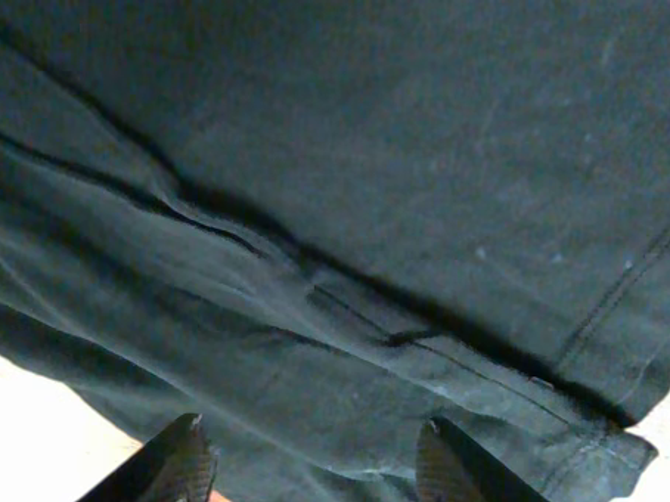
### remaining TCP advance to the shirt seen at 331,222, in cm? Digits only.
8.7

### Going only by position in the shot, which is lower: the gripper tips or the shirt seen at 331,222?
the gripper tips

